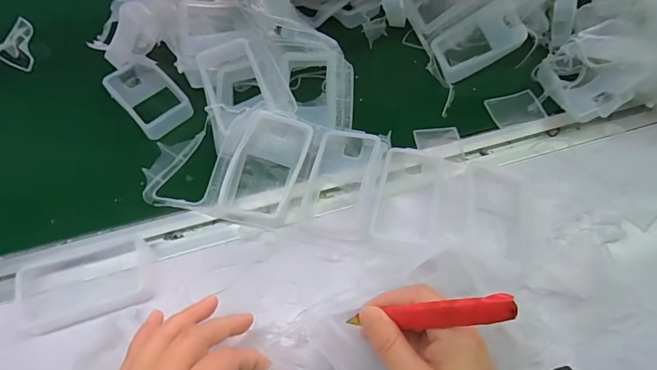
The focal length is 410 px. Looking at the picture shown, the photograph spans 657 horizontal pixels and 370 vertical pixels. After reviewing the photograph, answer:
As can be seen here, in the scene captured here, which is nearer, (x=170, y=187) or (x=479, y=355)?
(x=479, y=355)

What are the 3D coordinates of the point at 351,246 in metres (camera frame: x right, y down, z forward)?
(0.019, 0.051, 0.345)

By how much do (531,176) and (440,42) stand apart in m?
0.189

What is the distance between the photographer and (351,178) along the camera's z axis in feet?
1.267

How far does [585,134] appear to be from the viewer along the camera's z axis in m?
0.408

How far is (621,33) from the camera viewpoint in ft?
1.261

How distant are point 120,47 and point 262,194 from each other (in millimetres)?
224

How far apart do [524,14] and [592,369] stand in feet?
1.202

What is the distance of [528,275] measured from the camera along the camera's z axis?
1.057 ft

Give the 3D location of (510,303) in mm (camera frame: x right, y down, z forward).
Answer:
(95, 62, 209)

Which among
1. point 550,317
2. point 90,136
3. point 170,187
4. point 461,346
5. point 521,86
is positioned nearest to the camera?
point 461,346

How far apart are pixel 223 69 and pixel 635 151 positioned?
0.423 m

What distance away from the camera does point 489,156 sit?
0.400 meters

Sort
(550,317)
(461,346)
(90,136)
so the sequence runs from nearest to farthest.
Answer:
1. (461,346)
2. (550,317)
3. (90,136)

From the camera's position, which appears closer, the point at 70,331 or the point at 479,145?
the point at 70,331

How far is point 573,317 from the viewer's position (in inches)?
12.28

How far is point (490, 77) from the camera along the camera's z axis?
0.450m

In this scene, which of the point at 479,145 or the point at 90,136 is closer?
the point at 479,145

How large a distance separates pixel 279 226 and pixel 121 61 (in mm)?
268

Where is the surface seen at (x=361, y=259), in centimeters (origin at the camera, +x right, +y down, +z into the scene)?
(2.7, 6.1, 33.5)

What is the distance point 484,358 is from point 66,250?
1.122 ft

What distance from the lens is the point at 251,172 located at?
373 mm

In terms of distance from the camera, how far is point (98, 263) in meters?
0.354
